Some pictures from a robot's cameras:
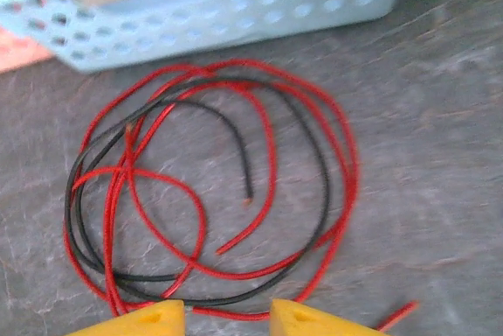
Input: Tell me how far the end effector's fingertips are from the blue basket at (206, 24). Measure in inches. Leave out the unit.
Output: 5.7
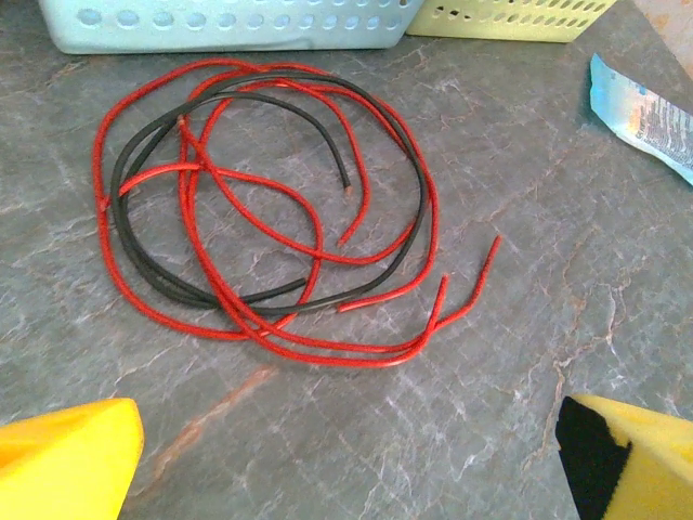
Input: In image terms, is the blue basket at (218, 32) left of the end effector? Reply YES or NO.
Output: YES
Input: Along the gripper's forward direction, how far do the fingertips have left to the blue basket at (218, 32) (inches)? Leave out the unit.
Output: 6.5
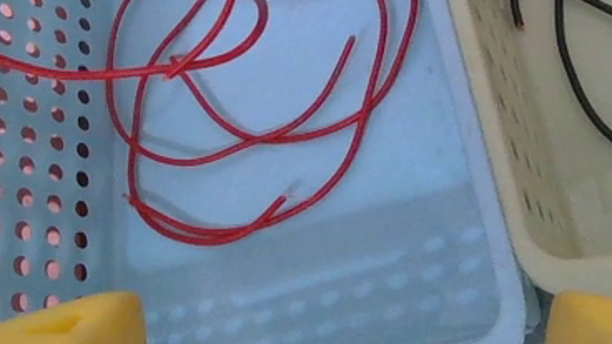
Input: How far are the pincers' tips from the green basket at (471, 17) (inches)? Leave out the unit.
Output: 4.6
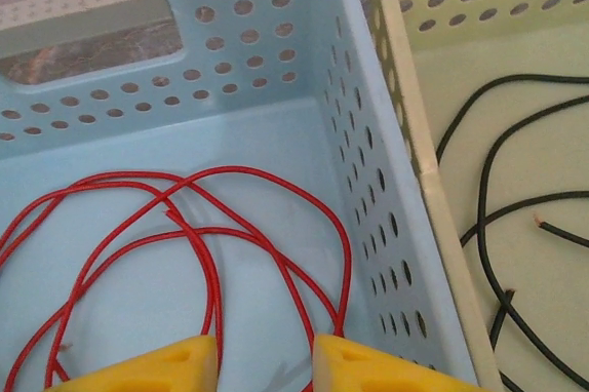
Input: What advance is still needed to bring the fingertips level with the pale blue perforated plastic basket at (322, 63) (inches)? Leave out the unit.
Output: 4.5
